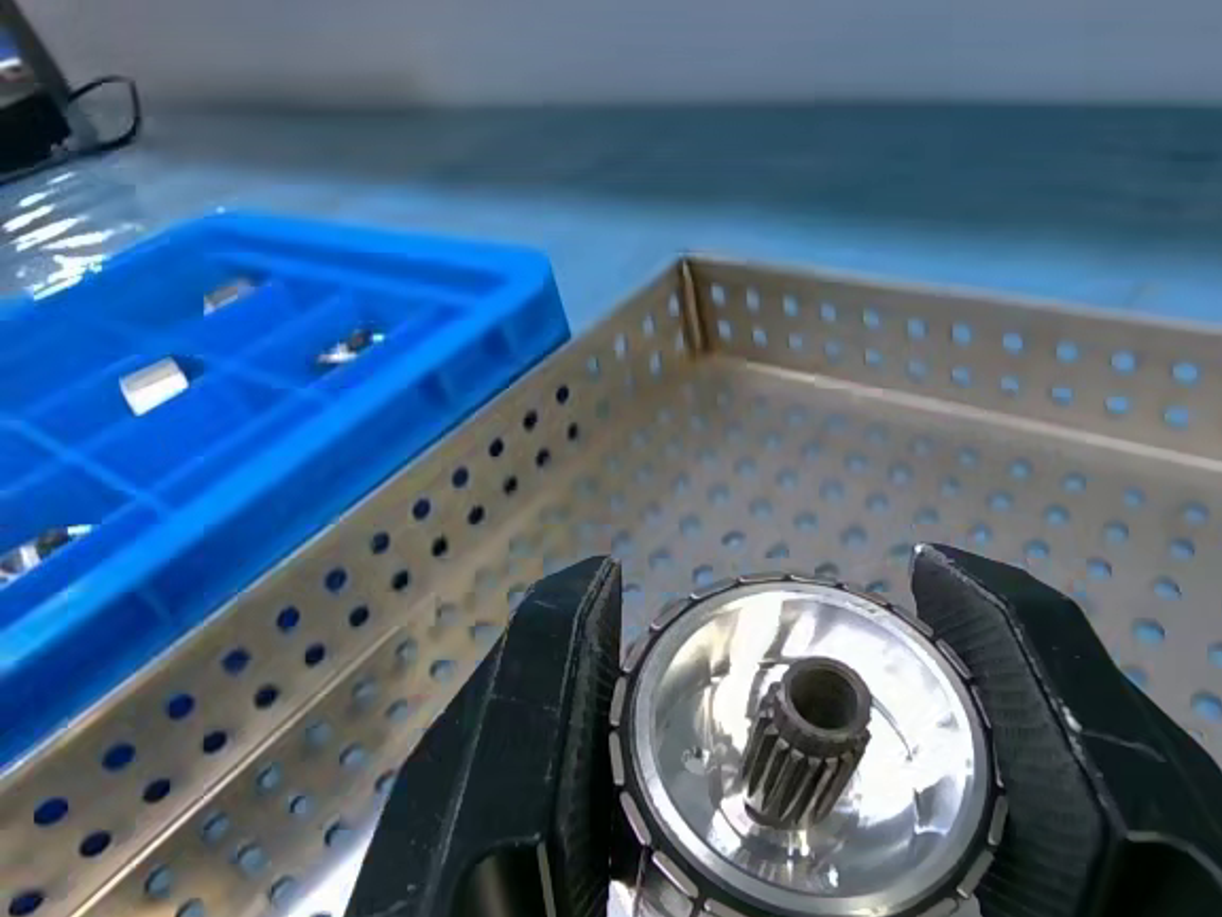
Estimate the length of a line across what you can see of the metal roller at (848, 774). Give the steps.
Actual size ≈ 3.4 cm
Endpoints: (620, 810), (991, 753)
Size in pixels = √((991 − 620)² + (810 − 753)²) = 375 px
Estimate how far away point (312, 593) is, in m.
0.209
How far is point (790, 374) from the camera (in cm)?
28.8
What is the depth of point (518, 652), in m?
0.075
